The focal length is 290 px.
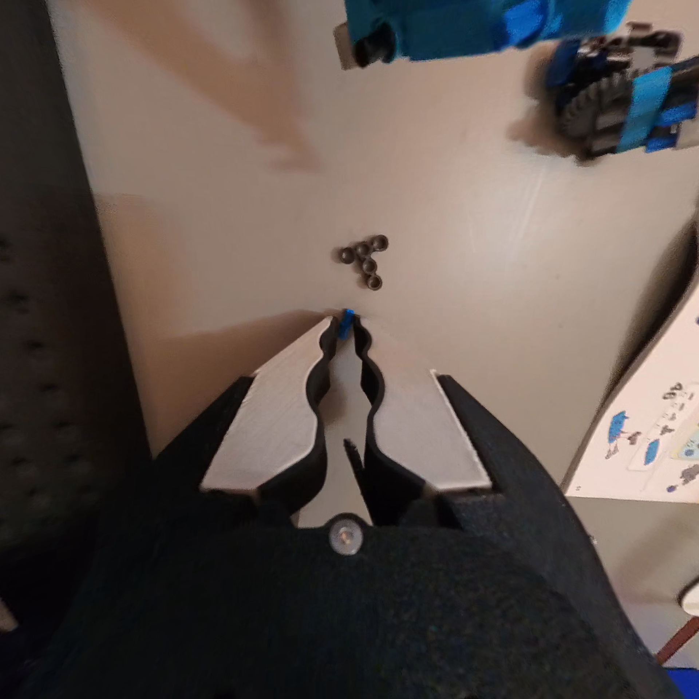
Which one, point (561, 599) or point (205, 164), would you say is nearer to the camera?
point (561, 599)

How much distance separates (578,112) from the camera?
0.110 meters

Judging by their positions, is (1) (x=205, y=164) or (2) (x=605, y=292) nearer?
(1) (x=205, y=164)

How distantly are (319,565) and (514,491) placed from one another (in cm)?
4.3

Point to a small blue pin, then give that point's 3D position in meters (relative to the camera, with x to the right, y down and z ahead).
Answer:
(345,328), at (-0.002, -0.011, 0.154)

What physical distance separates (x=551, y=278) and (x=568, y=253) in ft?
0.044

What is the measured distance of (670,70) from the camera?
0.090 meters

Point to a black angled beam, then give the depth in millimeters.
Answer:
[365, 263], 138 millimeters

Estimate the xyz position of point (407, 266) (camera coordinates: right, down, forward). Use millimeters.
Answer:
(29, -41, 146)

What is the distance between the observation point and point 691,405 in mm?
177

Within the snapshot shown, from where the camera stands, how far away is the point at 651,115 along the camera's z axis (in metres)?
0.102

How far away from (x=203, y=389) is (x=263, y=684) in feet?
0.492

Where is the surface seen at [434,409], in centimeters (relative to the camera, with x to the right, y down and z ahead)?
(2.4, 1.7, 8.2)

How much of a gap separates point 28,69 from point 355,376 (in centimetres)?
17.5

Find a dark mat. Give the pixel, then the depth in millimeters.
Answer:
(38, 302), 125 millimeters

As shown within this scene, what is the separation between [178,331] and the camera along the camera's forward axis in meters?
0.154

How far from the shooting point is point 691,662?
30.8 cm

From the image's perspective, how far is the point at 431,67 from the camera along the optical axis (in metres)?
0.117

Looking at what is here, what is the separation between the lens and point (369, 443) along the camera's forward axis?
0.073m
